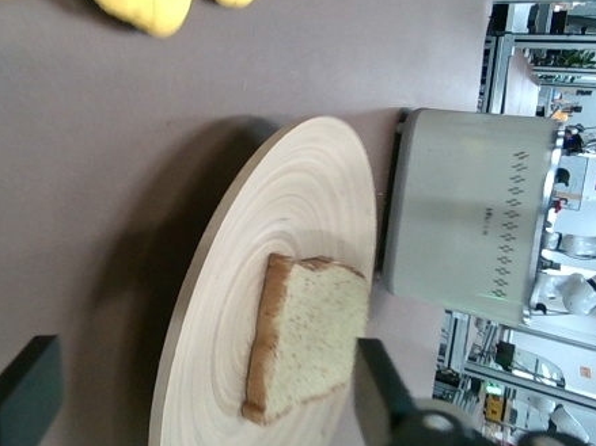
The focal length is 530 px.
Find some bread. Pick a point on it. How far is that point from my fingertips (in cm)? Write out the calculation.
Where the fingertips would meet: pixel (207, 371), depth ≈ 16.4 cm
Bread: pixel (311, 336), depth ≈ 39.5 cm
Ahead = object depth - fingertip depth = 39.5 - 16.4 = 23.1 cm
Right of the fingertips ≈ 6.4 cm
Down from the fingertips ≈ 6.1 cm
Total distance = √(ahead² + right² + down²) = √(23.1² + 6.4² + 6.1²) = 24.7 cm
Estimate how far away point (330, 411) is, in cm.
46.2
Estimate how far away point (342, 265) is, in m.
0.420
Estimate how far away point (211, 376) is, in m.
0.323
